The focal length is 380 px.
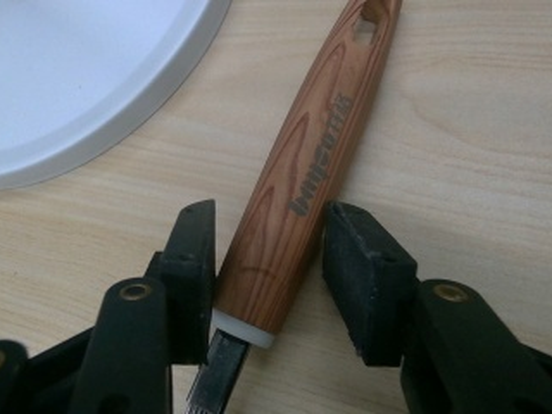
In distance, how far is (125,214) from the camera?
135 mm

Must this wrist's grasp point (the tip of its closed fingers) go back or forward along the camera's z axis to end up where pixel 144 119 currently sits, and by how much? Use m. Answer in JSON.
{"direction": "forward", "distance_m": 0.030}

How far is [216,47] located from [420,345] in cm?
12.8

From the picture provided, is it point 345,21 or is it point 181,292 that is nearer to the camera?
point 181,292

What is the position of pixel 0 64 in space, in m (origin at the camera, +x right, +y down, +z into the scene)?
(-0.123, -0.064, 0.156)

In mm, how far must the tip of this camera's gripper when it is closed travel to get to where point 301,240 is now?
18

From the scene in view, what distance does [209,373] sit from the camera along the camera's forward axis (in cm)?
8.4

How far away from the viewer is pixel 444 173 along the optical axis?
0.119m

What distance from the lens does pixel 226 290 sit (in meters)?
0.094

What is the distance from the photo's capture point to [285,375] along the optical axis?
0.112 metres

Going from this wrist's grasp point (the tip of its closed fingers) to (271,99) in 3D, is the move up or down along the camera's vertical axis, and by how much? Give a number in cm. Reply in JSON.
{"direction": "up", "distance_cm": 4.6}

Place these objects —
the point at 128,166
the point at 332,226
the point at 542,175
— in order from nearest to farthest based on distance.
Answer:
1. the point at 332,226
2. the point at 542,175
3. the point at 128,166

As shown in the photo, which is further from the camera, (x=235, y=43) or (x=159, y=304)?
(x=235, y=43)

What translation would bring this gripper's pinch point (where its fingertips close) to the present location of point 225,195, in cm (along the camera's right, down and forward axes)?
(-1.6, -1.0, 1.7)

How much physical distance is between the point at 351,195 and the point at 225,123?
0.053 metres

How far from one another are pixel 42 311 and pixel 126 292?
92mm

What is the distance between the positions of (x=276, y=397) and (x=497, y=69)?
0.400ft

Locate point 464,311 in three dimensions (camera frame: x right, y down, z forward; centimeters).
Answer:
(3.1, 1.7, 6.6)

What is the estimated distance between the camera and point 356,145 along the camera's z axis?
12.3cm

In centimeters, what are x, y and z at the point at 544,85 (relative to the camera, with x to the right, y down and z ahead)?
(8.0, -3.7, 12.1)

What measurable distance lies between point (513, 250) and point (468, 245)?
1.1 cm

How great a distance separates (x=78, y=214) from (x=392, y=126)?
11.9cm

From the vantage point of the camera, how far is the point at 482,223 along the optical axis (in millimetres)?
113

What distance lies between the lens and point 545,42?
0.124 m

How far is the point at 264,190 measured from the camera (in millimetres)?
110

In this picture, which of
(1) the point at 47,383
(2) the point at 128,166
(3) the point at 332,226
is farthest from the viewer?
(2) the point at 128,166

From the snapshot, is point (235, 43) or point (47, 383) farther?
point (235, 43)
